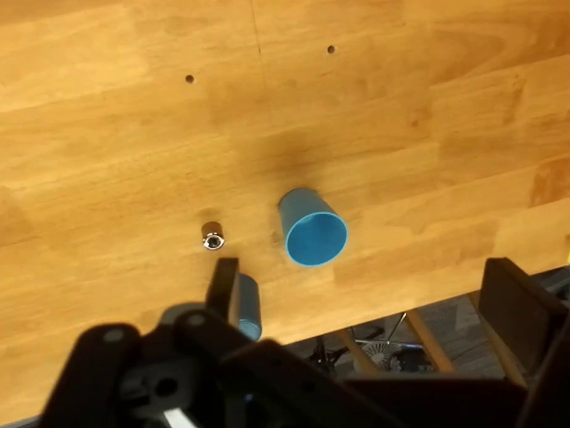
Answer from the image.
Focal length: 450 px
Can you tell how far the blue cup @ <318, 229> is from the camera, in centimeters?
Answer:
58.9 centimeters
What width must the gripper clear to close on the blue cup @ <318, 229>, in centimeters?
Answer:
9.8 centimeters
